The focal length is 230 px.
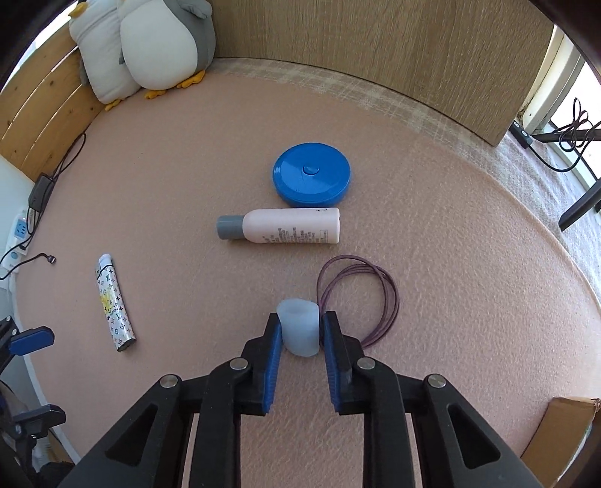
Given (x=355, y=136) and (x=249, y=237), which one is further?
(x=355, y=136)

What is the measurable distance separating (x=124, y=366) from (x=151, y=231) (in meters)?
0.112

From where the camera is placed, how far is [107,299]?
0.133m

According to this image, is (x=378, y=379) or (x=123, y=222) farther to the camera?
(x=123, y=222)

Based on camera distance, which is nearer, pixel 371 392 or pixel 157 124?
pixel 371 392

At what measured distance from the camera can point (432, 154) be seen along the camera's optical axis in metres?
0.150

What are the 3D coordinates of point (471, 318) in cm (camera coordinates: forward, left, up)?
(11.5, -10.9, -3.7)

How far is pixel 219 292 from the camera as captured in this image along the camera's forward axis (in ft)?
0.449

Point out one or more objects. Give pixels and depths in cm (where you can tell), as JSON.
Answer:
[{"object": "patterned lighter", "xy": [114, 304], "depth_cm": 13.2}, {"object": "blue round case", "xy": [312, 179], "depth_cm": 13.7}, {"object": "pink bottle", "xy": [289, 226], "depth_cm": 12.3}, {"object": "coiled purple cord", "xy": [361, 297]}, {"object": "small translucent cap", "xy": [299, 327], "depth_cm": 11.0}]

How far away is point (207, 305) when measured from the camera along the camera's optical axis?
13.5 centimetres

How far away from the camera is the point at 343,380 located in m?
0.072

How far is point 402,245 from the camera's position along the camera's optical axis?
13.3 cm

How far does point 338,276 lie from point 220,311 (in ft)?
0.243

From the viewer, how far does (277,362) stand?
92mm

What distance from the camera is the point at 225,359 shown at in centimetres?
12.6

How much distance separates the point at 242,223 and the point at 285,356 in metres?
0.080

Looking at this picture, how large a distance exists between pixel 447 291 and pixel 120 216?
271mm

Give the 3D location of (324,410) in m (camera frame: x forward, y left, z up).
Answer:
(0.112, -0.013, -0.086)
